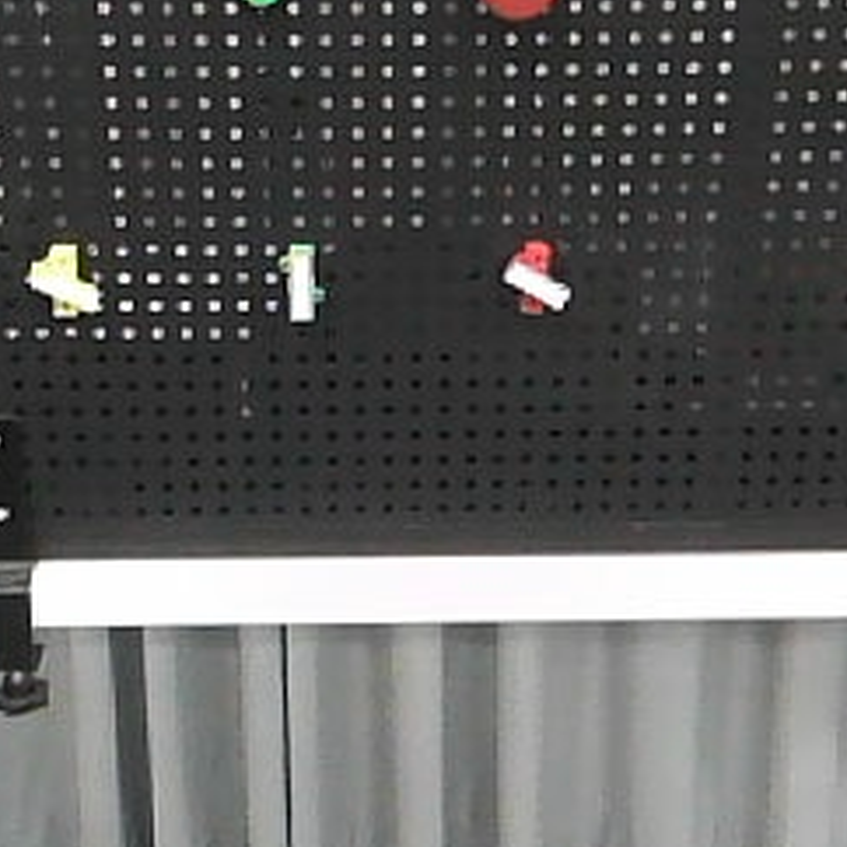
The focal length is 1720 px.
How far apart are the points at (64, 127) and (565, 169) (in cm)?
26.3
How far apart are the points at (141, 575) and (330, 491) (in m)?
0.121
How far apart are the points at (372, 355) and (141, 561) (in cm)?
18.6
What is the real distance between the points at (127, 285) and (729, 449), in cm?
35.2
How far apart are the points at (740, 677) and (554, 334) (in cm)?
102.1
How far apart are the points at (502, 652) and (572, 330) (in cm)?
94.8
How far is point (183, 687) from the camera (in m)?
1.839
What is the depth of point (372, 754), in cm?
195.6
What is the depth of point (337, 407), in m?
0.978
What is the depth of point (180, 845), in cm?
190.3
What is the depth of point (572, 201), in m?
0.921
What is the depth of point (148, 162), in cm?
90.2
